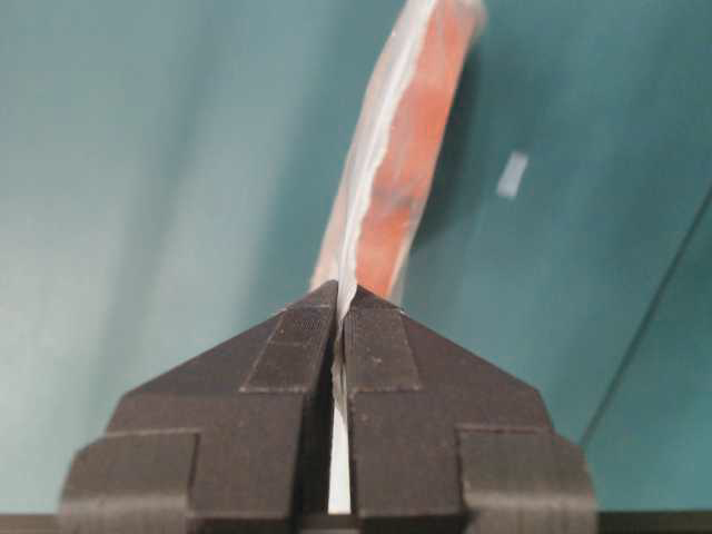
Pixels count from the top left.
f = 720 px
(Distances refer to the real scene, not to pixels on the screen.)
The distance separating the point at (455,375) and the point at (376,493) is roughly 24 mm.
From the camera's viewpoint, the farther of the point at (454,190) and the point at (435,513) is the point at (454,190).
From where the picture was taken, the point at (583,23) is about 305 mm away.
Of the point at (296,184) and the point at (376,493), nearest the camera position is the point at (376,493).
From the look of it, the point at (455,375) is 96 mm from the camera.
The actual distance between the point at (296,184) and the point at (583,23) is close to 142 mm.
